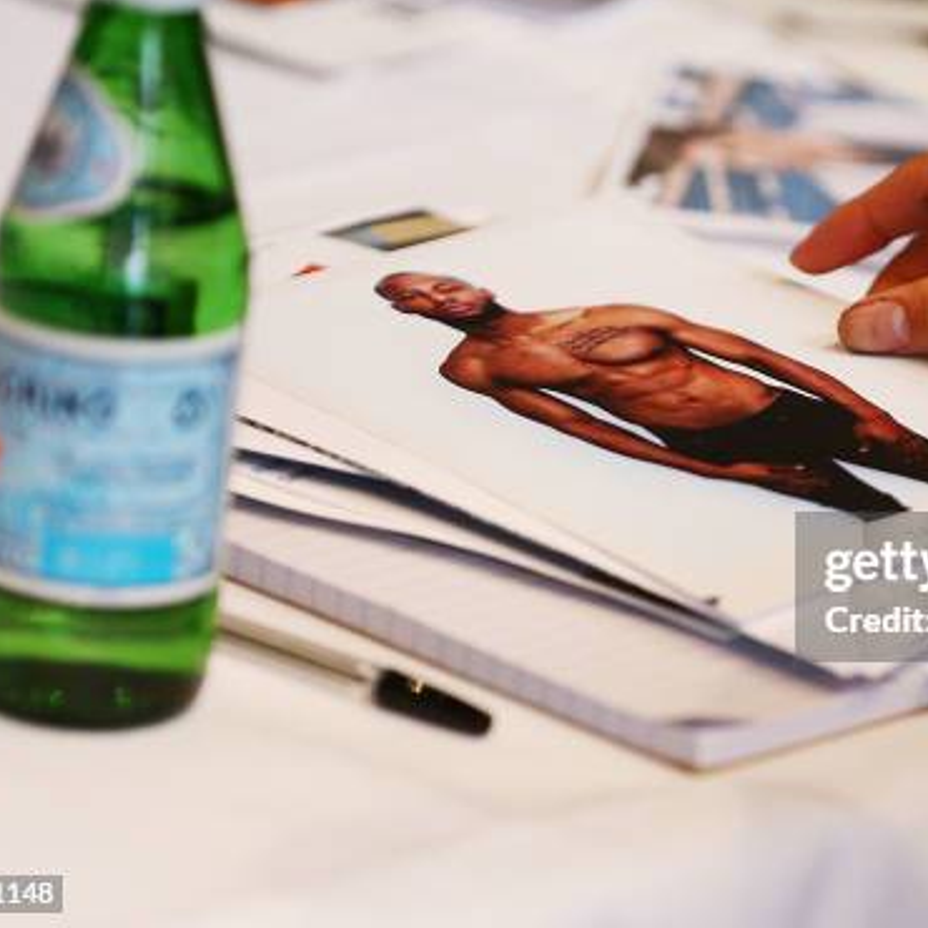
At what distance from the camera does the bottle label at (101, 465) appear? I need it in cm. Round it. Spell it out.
seventy-five centimetres
